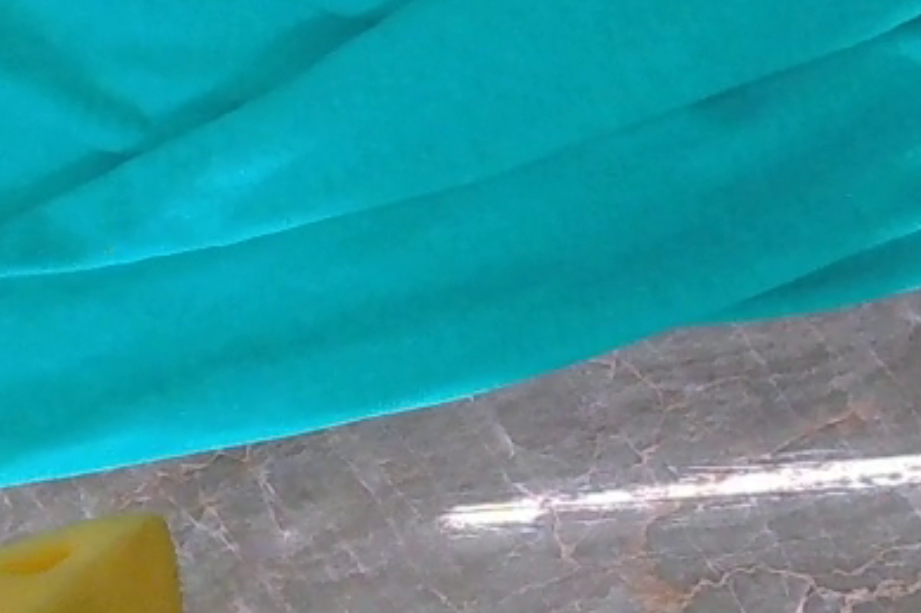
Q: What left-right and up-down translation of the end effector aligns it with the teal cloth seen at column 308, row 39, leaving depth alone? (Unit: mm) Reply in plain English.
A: To aim the arm at the teal cloth, jog it 55 mm left and 18 mm up.
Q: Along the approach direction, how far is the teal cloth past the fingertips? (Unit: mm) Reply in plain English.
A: Moving straight along its axis, the tool tip reaches the level of the teal cloth after 129 mm.
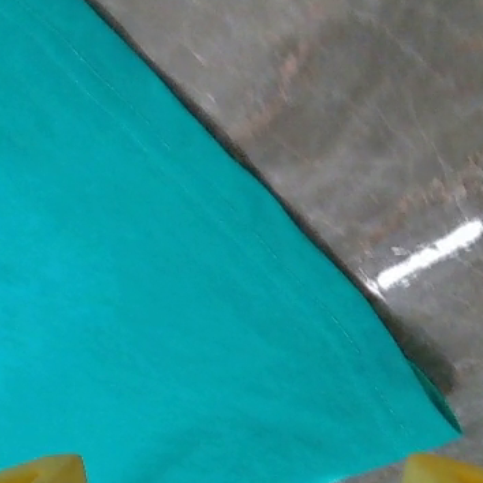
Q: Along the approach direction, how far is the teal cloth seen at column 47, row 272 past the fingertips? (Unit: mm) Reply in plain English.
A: Moving straight along its axis, the tool tip reaches the level of the teal cloth after 99 mm.
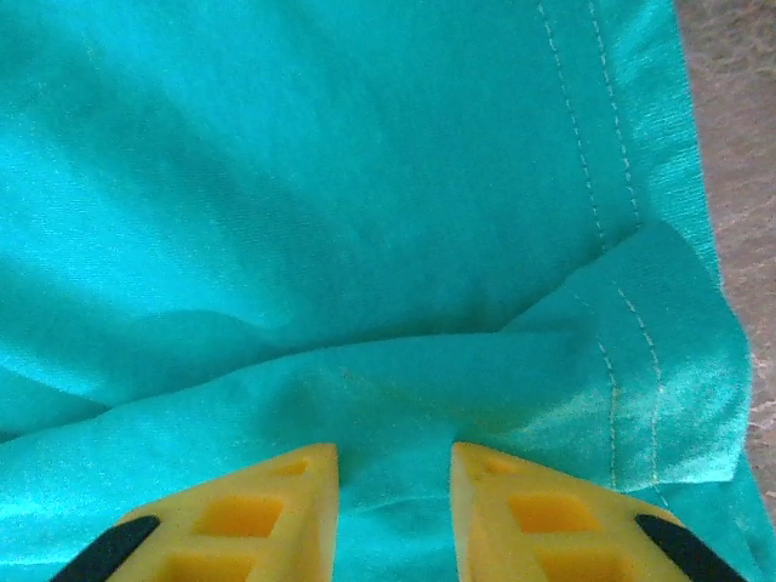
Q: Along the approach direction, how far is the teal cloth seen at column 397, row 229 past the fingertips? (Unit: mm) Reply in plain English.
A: Moving straight along its axis, the tool tip reaches the level of the teal cloth after 21 mm.
